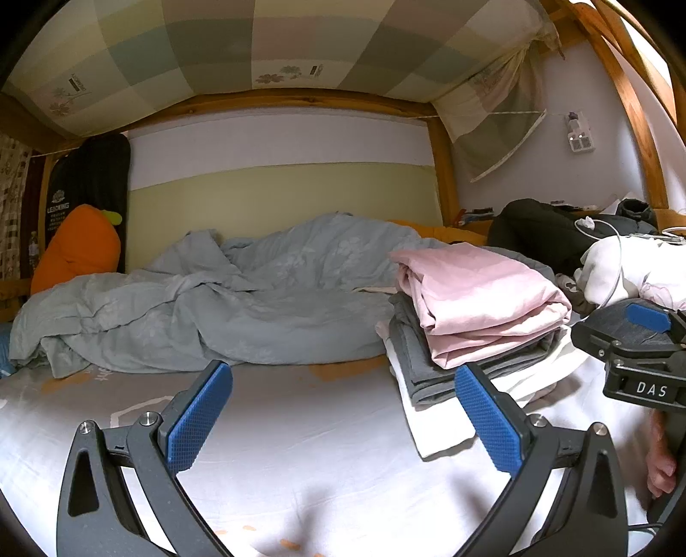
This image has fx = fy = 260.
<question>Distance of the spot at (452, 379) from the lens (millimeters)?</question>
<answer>Estimated at 203 millimeters.</answer>
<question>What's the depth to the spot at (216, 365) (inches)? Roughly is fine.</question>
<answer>It's 4 inches away.</answer>
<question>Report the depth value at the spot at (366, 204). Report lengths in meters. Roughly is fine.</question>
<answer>The spot at (366, 204) sits about 1.09 meters away.</answer>
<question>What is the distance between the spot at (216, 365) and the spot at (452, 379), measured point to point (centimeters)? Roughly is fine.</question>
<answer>I get 19 centimeters.</answer>
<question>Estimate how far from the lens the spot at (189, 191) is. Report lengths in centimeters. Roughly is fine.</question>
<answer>Depth: 87 centimeters.</answer>
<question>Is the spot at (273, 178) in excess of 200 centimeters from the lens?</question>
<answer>no</answer>
